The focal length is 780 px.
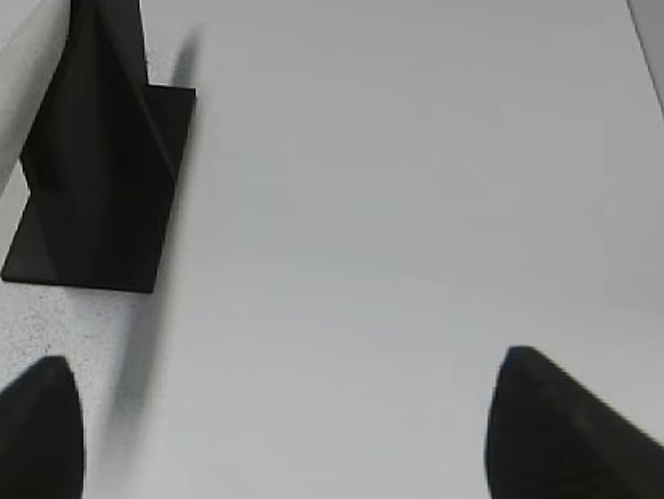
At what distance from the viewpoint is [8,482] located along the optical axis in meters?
0.09

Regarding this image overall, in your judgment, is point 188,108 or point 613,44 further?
point 613,44

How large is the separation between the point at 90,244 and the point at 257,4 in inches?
10.00

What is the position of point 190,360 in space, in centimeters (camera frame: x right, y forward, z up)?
(-7.0, 38.7, -5.5)

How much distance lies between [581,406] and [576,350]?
1.084ft

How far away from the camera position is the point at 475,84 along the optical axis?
1.744 feet

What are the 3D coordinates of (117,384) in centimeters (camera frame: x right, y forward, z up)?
(-10.3, 37.5, -6.5)

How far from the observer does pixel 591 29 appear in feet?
1.89

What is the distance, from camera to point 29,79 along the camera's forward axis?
294mm

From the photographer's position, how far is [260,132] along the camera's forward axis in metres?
0.49

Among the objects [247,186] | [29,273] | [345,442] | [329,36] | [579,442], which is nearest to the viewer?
[579,442]

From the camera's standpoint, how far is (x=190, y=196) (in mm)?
451

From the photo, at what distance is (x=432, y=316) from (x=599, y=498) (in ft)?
1.08

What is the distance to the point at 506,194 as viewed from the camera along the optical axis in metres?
0.47

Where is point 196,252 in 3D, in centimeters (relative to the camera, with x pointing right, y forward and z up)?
(-7.4, 42.7, -0.2)

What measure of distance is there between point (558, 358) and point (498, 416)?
12.13 inches

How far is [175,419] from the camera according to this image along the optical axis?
1.205ft

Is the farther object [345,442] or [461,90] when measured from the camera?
[461,90]

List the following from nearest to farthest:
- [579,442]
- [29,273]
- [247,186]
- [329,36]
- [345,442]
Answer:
1. [579,442]
2. [345,442]
3. [29,273]
4. [247,186]
5. [329,36]

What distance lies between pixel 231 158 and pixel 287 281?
9.6cm

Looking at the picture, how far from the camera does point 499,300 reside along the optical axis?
1.401 ft

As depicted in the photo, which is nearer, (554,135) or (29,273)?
(29,273)

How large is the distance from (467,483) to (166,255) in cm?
19.3
